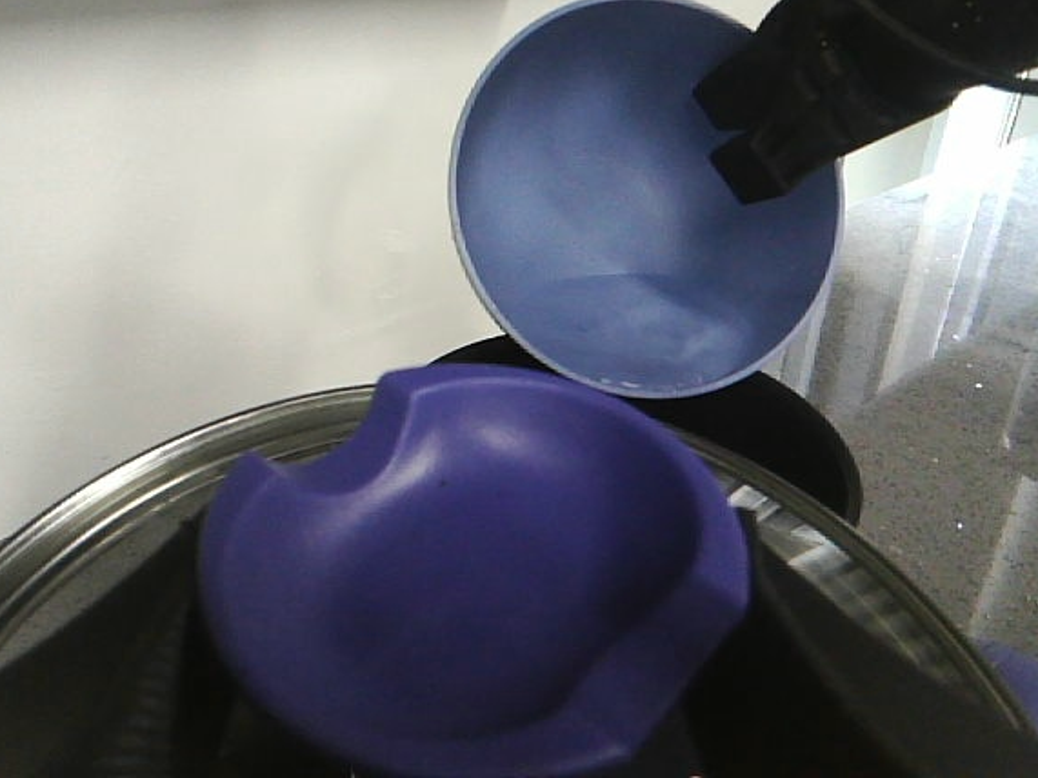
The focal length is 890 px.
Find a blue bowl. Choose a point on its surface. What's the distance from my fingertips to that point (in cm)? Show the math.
Where the fingertips would meet: pixel (468, 560), depth ≈ 11.6 cm
Blue bowl: pixel (609, 249), depth ≈ 36.0 cm
Forward = object depth − fingertip depth = 36.0 − 11.6 = 24.4 cm
Right of the fingertips ≈ 5.6 cm
Down from the fingertips ≈ -5.5 cm
Distance = √(forward² + right² + down²) = √(24.4² + 5.6² + (-5.5)²) = 25.6 cm
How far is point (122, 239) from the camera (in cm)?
44.6
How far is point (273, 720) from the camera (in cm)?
8.2
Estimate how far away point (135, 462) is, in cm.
16.5
